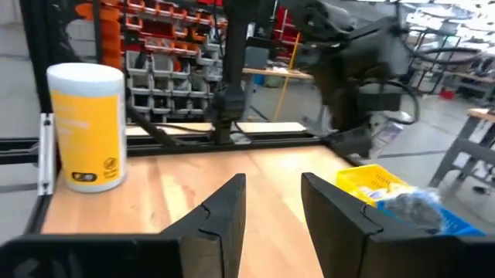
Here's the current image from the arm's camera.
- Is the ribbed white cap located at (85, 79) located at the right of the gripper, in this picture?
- No
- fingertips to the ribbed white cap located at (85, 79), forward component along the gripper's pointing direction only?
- The forward offset of the ribbed white cap located at (85, 79) from the gripper's fingertips along the tool axis is 28 centimeters.
